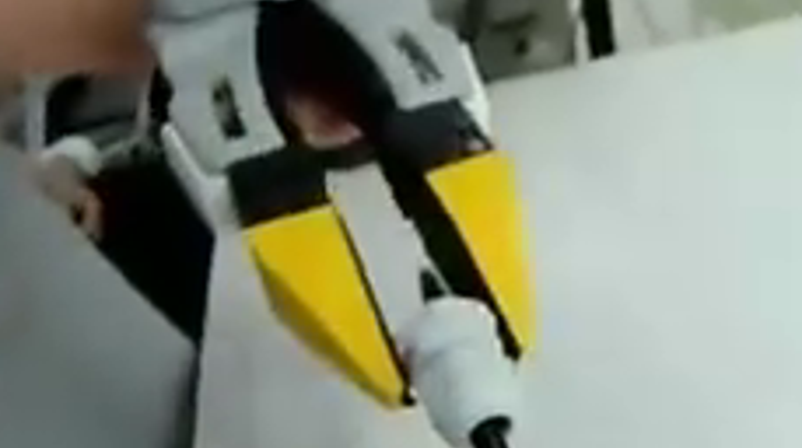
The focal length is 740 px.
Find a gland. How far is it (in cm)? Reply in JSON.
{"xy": [453, 365], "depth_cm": 13.7}
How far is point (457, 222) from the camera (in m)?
0.167
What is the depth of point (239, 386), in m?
0.352
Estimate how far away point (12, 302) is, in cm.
28.1
